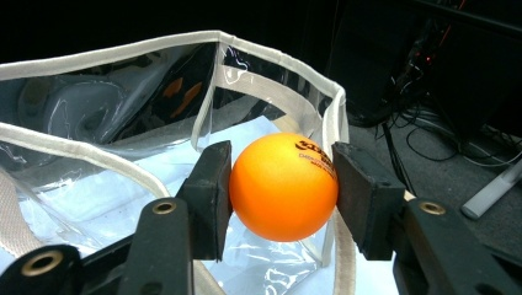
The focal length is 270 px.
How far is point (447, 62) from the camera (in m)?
1.526
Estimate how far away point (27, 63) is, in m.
0.176
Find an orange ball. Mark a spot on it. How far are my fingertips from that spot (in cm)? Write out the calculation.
Where the fingertips would meet: at (281, 162), depth ≈ 11.2 cm
Orange ball: at (283, 187), depth ≈ 8.3 cm
Forward = object depth − fingertip depth = 8.3 − 11.2 = -2.9 cm
Right of the fingertips ≈ -0.2 cm
Down from the fingertips ≈ 0.6 cm
Total distance = √(forward² + right² + down²) = √((-2.9)² + (-0.2)² + 0.6²) = 3.0 cm
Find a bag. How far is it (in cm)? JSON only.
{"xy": [115, 113], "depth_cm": 25.6}
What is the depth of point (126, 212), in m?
0.329
